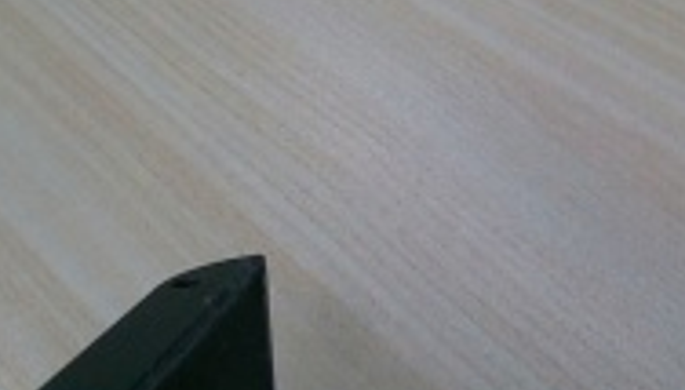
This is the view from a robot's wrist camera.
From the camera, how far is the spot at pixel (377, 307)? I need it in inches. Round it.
About 5 in.
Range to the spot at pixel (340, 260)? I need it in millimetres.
About 130 mm.
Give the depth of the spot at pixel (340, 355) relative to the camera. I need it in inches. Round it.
About 5 in.
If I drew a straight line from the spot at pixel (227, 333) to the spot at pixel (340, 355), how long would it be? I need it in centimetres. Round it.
About 4 cm.
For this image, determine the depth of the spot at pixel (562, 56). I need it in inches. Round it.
About 6 in.
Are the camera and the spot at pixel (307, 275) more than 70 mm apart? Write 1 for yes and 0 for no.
1
